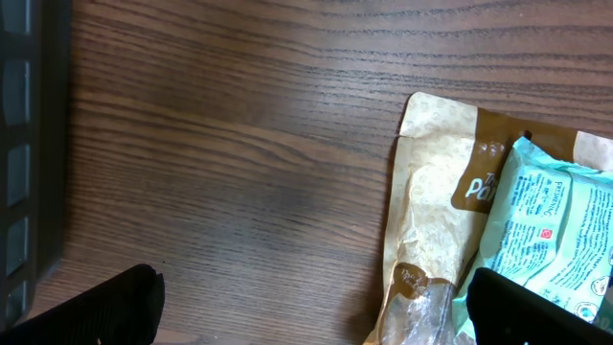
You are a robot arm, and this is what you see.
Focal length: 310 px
- Which side of the pale green packet seen at (546, 245) is its far side from the gripper, right or left, as the camera sees it?
a. left
b. right
- b
- Relative to the pale green packet seen at (546, 245), does the gripper go toward or away from it when sliding slightly right in the camera's view?
a. away from
b. toward
- b
